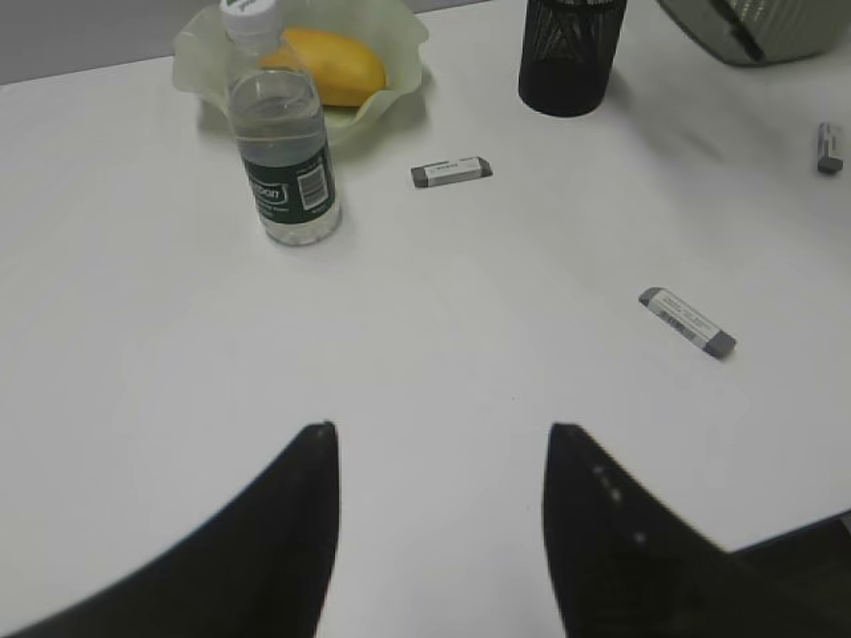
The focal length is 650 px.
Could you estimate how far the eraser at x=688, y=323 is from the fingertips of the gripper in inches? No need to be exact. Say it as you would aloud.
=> Fourteen inches
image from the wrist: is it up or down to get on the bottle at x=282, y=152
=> Up
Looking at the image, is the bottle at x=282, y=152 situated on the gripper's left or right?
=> Left
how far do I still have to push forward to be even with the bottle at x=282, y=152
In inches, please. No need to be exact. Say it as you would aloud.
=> Thirteen inches
